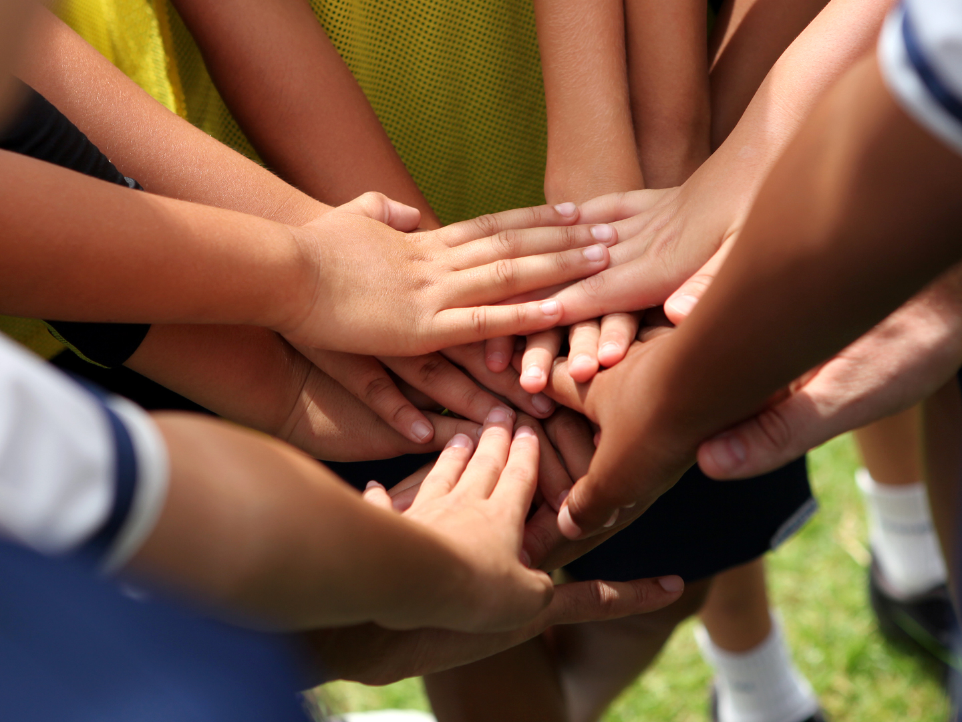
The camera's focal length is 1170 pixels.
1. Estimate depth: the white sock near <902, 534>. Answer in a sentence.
The camera sees the white sock near <902, 534> at a depth of 104 cm.
